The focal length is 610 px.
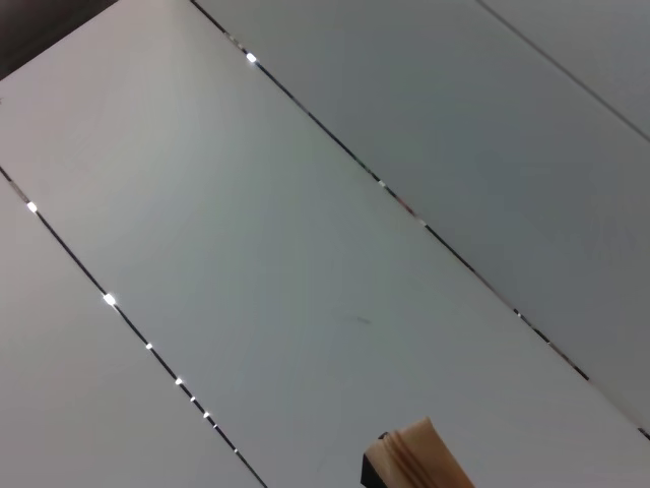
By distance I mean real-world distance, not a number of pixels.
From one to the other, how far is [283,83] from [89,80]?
32.0cm

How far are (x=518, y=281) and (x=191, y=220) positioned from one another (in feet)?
1.587

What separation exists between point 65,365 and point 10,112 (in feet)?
1.422

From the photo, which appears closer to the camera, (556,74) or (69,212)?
(556,74)

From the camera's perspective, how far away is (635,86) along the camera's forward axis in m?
0.508

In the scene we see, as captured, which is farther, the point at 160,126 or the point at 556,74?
the point at 160,126

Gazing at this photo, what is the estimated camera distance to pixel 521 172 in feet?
2.286

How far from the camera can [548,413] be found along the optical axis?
0.832 metres

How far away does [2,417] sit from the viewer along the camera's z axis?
2.689 ft

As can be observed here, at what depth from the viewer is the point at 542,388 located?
0.844 m

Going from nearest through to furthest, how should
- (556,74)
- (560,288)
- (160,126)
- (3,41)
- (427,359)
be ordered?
(556,74), (560,288), (427,359), (160,126), (3,41)

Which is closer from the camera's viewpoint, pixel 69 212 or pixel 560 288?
pixel 560 288

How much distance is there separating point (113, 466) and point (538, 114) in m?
0.667

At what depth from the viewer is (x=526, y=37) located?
0.562m

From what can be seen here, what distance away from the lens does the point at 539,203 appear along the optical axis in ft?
2.324

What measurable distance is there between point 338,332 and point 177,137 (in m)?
0.409

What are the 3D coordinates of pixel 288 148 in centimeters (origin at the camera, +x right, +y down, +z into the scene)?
(-6.8, -15.3, 98.1)

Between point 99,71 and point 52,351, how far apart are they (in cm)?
46.8

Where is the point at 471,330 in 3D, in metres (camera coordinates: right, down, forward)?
(0.198, 0.121, 0.872)

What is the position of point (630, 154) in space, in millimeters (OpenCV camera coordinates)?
(270, -82, 562)

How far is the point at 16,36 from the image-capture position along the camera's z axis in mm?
2852

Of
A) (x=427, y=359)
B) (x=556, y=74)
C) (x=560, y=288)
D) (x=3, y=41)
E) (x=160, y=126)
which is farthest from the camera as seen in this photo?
(x=3, y=41)

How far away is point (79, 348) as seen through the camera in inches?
33.75
